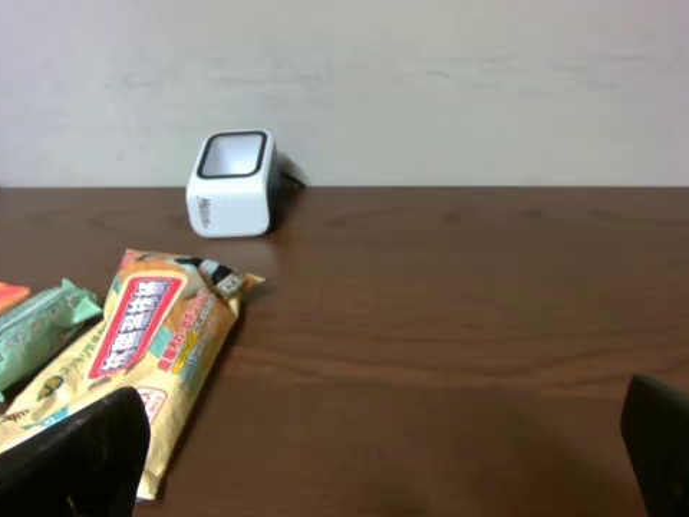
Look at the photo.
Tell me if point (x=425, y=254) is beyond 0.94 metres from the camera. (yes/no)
no
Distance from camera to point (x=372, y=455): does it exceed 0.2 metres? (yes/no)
yes
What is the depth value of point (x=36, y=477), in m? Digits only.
0.069
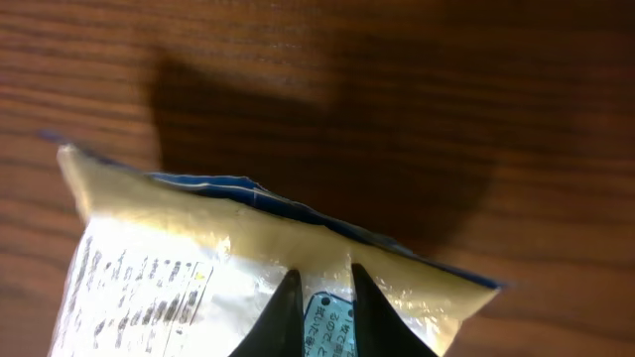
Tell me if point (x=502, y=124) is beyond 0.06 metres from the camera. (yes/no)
yes
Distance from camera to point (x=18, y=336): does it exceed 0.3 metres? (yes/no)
no
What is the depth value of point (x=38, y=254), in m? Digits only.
0.138
